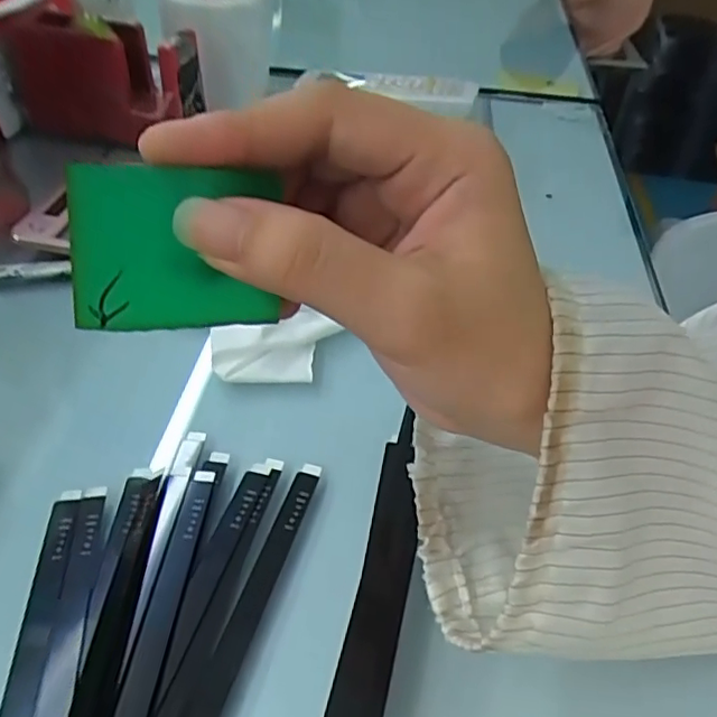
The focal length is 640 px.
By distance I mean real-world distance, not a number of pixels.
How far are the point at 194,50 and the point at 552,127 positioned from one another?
1.065ft

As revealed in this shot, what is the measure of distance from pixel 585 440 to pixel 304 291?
9.2cm

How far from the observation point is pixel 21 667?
0.713ft

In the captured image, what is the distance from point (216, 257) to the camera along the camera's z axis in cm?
15.5

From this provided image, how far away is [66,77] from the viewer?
0.475 metres

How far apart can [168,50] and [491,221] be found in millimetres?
390

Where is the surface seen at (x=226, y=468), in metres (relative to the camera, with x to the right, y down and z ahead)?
(-0.059, 0.050, 0.290)

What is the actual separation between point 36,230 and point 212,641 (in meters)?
0.275

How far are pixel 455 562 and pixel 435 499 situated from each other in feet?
0.077

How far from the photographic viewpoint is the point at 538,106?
1.986 ft

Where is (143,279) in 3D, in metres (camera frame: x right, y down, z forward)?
(-0.053, -0.019, 0.158)

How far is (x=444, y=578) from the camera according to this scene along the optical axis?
0.711ft

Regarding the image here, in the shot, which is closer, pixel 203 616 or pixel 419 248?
pixel 419 248

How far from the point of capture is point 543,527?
179 millimetres

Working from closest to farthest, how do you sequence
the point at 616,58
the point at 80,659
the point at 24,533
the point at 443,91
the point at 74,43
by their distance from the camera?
the point at 80,659, the point at 24,533, the point at 74,43, the point at 443,91, the point at 616,58

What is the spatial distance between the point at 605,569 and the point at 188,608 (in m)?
0.149

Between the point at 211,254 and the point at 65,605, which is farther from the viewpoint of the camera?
the point at 65,605

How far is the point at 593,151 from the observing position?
0.613 meters

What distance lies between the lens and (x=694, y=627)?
21.4 centimetres

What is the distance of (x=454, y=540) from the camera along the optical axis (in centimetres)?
23.2

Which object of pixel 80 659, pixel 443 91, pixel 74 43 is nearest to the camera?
pixel 80 659

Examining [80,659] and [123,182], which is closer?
[123,182]

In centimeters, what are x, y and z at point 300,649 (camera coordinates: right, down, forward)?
(-2.1, 10.4, 23.0)
